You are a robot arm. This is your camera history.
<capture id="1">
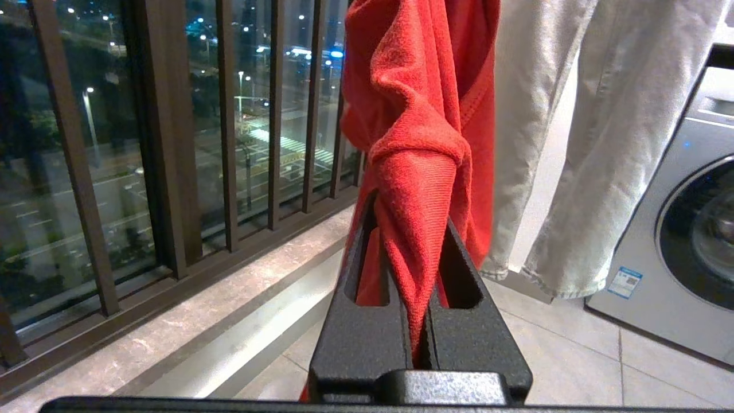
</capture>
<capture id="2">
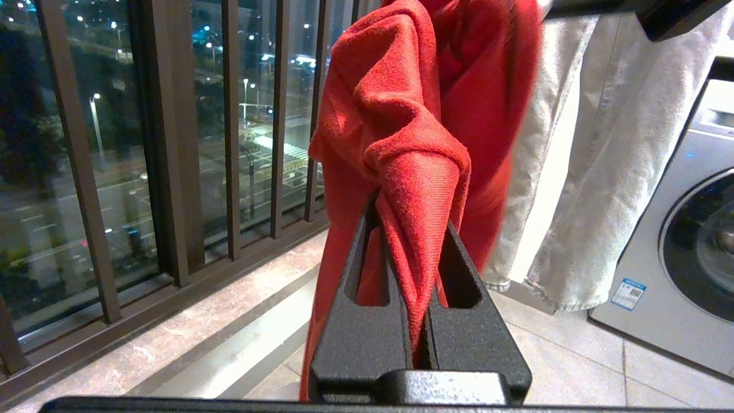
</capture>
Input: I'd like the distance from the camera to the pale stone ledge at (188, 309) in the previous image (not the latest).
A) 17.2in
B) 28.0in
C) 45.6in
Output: B
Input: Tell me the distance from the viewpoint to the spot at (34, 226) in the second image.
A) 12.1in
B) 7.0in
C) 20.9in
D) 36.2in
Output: C
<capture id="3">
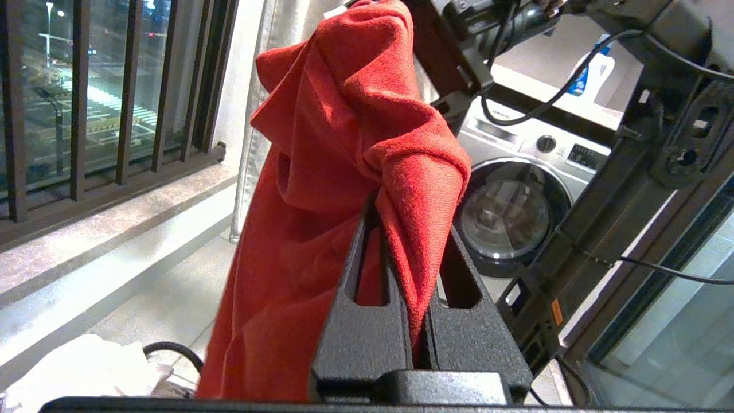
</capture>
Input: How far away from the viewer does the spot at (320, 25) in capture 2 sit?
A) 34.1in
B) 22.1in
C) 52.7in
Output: A
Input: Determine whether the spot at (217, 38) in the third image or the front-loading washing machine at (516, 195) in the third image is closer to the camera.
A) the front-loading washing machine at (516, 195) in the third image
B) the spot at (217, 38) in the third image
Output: B
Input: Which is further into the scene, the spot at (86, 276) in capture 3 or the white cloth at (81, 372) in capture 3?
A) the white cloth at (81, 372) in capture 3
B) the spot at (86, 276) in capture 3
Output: B
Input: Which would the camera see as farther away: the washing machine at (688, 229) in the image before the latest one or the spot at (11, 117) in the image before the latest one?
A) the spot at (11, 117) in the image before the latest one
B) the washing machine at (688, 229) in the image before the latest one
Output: B
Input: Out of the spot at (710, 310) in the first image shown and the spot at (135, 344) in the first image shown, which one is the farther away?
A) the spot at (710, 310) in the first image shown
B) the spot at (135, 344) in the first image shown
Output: A
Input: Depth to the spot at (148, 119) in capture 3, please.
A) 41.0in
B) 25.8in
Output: A
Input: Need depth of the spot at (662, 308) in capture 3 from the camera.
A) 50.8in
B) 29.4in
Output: A
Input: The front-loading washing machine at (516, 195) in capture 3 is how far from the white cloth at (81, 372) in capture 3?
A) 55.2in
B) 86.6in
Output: A
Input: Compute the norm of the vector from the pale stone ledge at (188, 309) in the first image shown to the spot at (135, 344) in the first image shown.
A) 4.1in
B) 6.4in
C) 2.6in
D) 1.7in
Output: A
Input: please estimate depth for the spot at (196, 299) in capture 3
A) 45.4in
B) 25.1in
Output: A
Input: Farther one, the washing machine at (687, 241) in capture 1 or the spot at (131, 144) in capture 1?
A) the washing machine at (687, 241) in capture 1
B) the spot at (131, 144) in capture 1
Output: A
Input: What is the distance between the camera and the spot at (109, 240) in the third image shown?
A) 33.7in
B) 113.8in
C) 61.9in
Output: A
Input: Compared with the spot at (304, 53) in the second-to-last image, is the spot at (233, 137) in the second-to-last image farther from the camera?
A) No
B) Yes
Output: A
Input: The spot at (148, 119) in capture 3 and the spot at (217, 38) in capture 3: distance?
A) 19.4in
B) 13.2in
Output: B
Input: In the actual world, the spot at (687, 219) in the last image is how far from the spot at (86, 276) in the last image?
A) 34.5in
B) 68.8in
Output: B
